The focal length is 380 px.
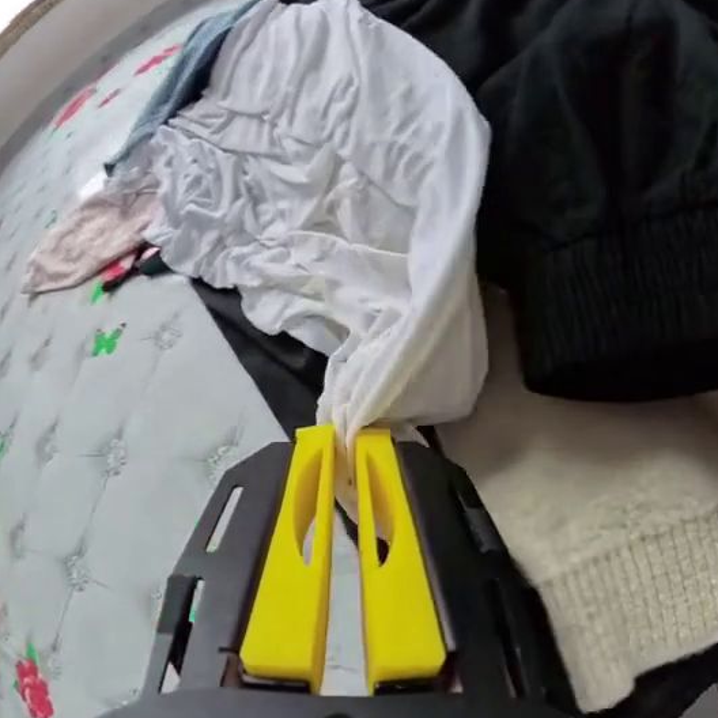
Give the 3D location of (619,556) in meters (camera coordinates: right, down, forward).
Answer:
(0.116, 0.078, 0.129)

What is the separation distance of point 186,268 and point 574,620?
0.37 metres

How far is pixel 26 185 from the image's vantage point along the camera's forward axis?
69.5 cm

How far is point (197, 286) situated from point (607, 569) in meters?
0.35

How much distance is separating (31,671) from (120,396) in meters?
0.32

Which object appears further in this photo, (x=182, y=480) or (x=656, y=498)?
(x=182, y=480)

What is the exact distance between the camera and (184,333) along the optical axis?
30.6cm

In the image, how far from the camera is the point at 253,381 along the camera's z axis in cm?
26.8

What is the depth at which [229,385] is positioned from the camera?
0.892ft

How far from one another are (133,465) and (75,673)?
21.2cm

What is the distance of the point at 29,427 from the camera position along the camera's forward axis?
331 millimetres

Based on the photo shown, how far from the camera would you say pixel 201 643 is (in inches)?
1.98

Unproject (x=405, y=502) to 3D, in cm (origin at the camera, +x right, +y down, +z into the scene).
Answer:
(1.2, 3.4, 8.6)

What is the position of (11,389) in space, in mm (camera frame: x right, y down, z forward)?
(-454, 16, 373)

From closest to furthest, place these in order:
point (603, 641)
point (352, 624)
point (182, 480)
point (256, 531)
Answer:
point (256, 531) < point (603, 641) < point (352, 624) < point (182, 480)

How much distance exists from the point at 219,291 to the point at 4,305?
50.7cm

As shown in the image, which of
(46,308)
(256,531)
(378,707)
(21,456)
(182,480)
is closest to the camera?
(378,707)

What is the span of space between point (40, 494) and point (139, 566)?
173mm

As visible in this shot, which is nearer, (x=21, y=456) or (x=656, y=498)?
(x=656, y=498)

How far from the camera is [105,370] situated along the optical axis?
0.32 m

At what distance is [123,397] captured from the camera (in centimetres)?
29.7

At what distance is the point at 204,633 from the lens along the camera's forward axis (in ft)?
0.17

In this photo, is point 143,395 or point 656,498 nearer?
point 656,498
